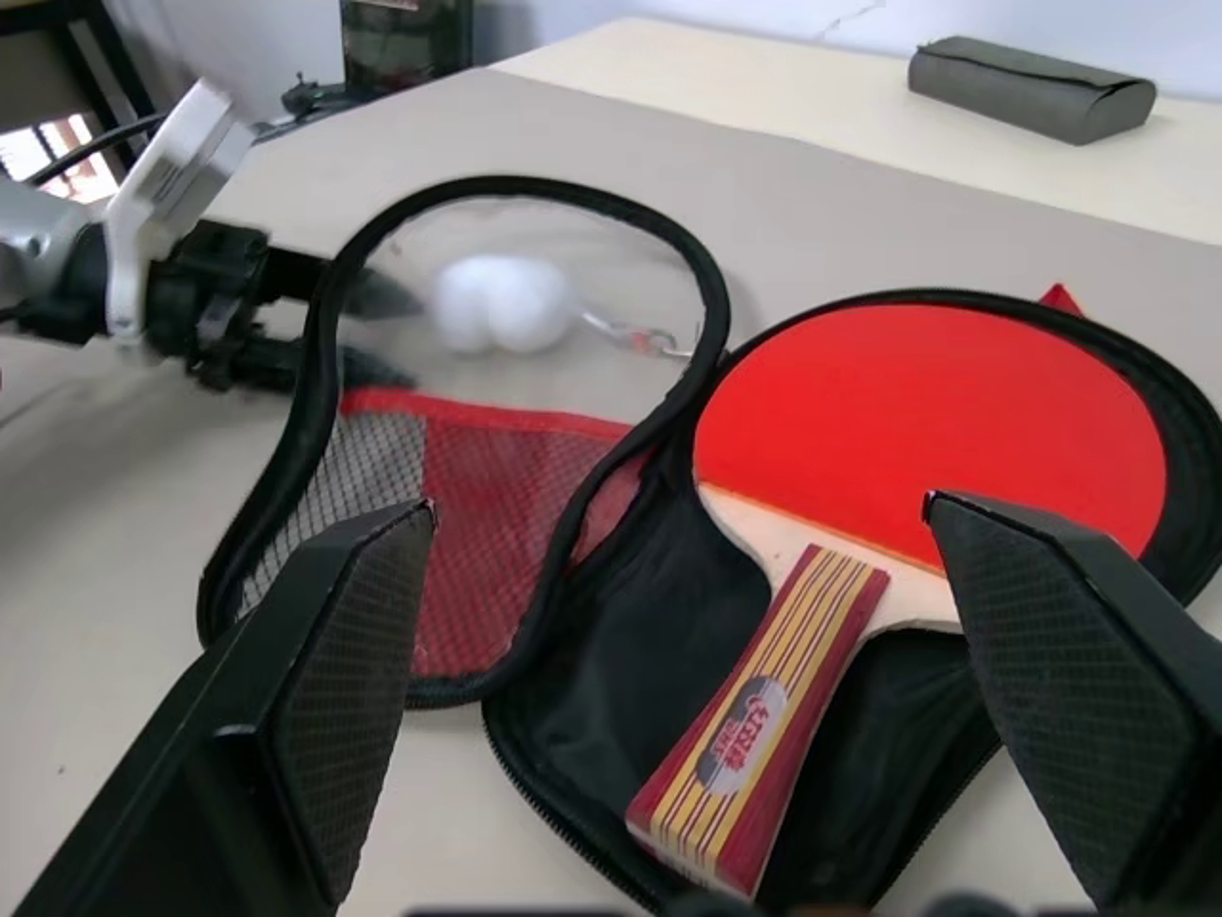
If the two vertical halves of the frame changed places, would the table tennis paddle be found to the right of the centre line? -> No.
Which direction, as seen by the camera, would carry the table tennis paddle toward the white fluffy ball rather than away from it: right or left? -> Left.
